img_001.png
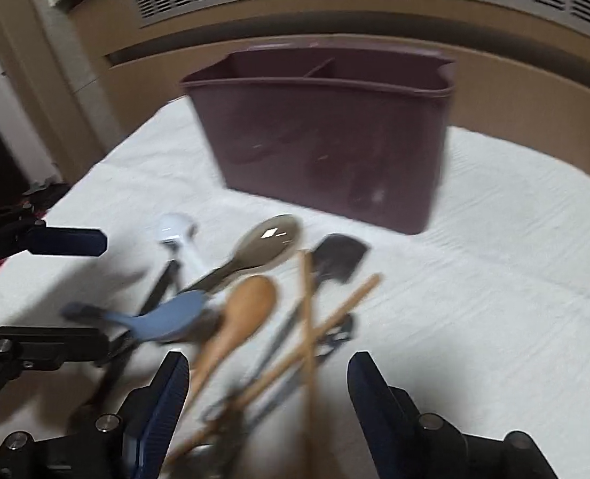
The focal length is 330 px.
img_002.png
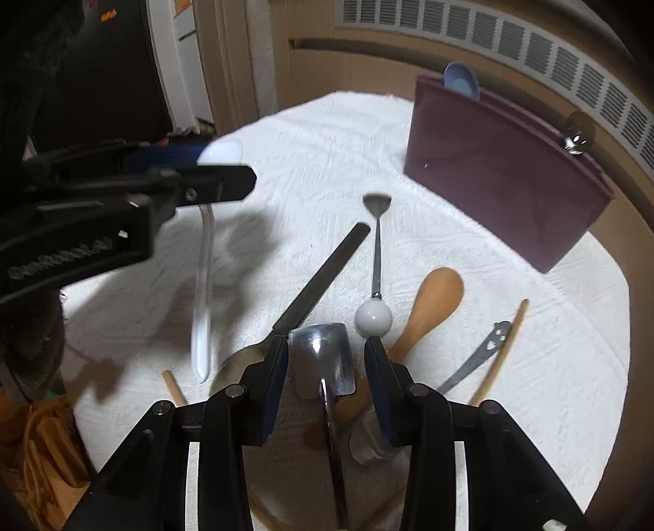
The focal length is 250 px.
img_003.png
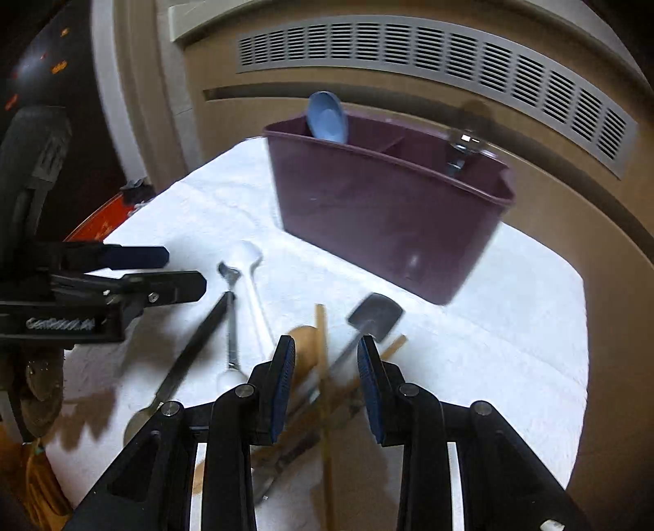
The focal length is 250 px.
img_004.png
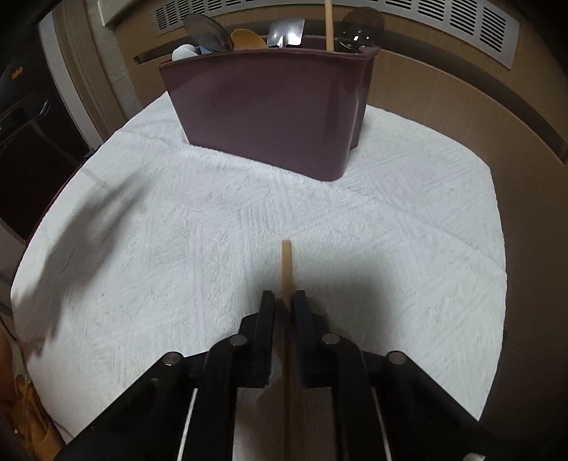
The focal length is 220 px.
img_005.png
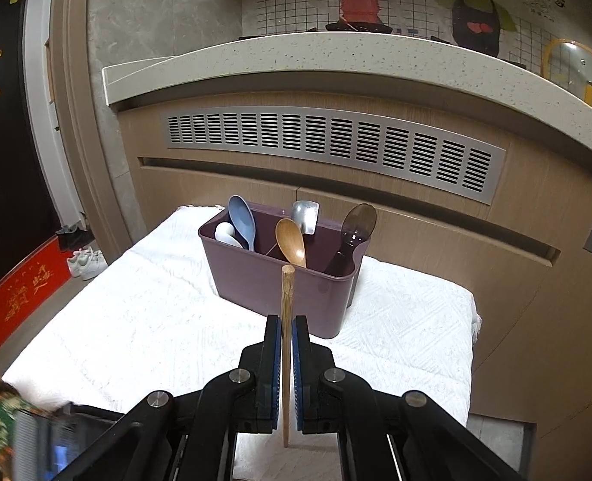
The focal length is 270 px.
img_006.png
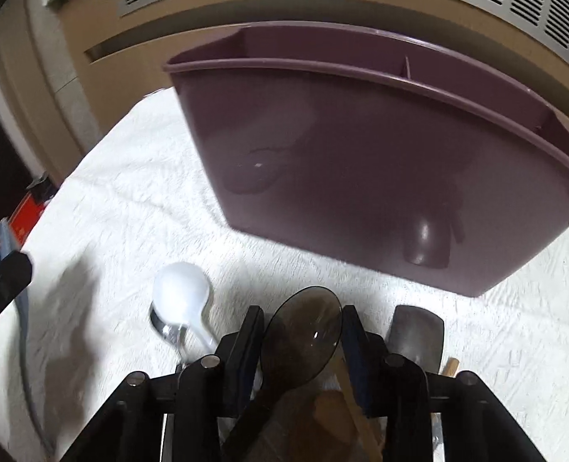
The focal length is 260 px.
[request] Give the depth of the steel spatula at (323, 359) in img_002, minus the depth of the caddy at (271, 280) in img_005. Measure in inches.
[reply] -6.3
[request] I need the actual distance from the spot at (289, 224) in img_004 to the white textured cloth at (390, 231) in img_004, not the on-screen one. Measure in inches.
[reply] 2.8
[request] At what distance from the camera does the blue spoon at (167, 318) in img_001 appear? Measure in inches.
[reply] 6.3
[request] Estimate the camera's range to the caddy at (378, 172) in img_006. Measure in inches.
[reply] 3.1
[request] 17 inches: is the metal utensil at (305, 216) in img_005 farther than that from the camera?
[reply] No
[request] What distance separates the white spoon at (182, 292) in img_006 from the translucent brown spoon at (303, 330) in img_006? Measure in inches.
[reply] 2.7
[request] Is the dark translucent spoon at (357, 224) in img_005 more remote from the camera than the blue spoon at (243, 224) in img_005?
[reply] No
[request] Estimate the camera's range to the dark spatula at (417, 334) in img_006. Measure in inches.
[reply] 4.3
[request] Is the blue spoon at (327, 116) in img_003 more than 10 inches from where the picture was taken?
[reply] No
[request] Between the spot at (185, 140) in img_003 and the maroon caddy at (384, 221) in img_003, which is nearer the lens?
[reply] maroon caddy at (384, 221) in img_003
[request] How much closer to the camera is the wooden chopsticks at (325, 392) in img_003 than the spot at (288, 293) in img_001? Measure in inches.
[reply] 1.7
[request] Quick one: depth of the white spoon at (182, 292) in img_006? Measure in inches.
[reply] 5.1
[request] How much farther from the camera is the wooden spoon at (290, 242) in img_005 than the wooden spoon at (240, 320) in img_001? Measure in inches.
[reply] 4.5
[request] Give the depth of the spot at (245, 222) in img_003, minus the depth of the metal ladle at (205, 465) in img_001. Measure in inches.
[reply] 4.9
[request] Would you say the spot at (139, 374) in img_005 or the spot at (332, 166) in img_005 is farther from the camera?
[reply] spot at (332, 166) in img_005
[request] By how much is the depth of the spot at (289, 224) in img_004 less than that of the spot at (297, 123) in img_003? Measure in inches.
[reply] 1.7
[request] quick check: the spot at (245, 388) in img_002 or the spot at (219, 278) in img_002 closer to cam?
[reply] spot at (245, 388) in img_002
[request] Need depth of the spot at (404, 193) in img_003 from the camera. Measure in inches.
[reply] 5.4
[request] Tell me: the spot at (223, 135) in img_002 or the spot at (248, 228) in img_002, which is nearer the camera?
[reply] spot at (248, 228) in img_002
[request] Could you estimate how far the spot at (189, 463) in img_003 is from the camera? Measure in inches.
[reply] 2.2
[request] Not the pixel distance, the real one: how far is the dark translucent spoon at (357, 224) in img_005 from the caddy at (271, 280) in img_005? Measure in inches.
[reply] 4.2
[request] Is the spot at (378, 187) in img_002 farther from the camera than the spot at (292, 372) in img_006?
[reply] Yes
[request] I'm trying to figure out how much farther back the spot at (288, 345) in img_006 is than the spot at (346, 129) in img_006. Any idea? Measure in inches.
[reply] 1.4
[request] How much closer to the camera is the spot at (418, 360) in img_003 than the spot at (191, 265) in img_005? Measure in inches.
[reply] 9.4
